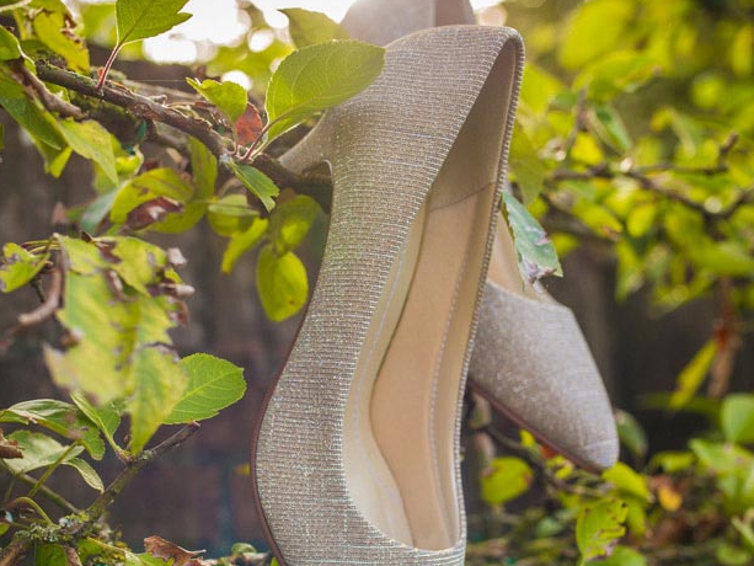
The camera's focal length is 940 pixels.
Is the shimmering fabric upper at pixel [325, 357] further away from the camera than the shoe insole at pixel [427, 343]? Return a boolean.

False

How far are the shoe insole at pixel [427, 343] and the shimmering fabric upper at pixel [325, 357] from each other?

Around 77 mm, point to point.

How far from the camera would you say the surface at [389, 225] is?

I'd say 289 mm.

